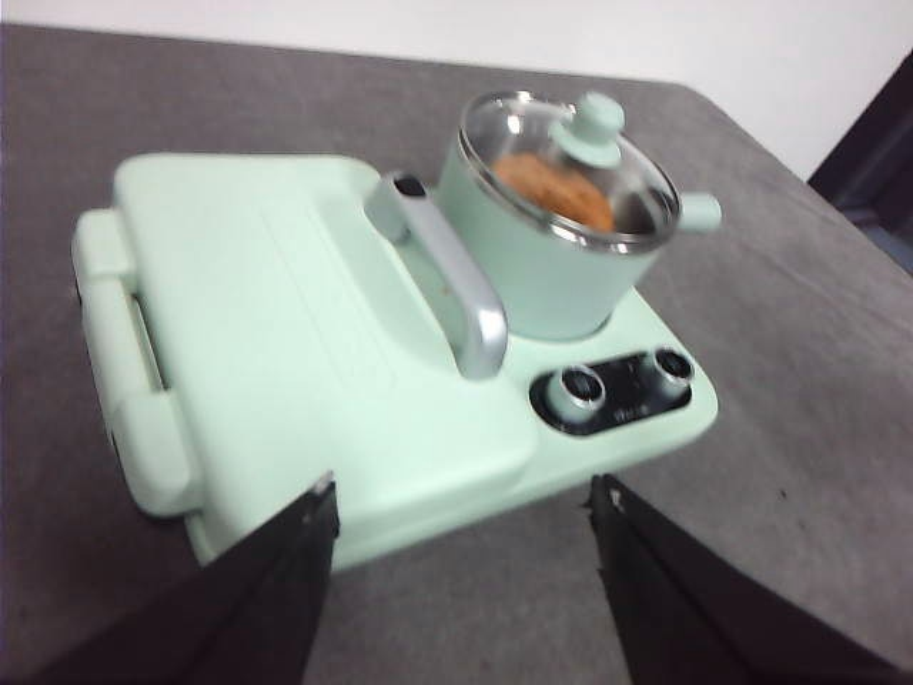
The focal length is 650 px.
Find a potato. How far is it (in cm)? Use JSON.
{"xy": [552, 190], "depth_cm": 41.1}
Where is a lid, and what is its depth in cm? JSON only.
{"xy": [594, 136], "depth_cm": 39.6}
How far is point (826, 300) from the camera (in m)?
0.73
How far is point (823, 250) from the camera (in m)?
0.82
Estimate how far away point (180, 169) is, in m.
0.38
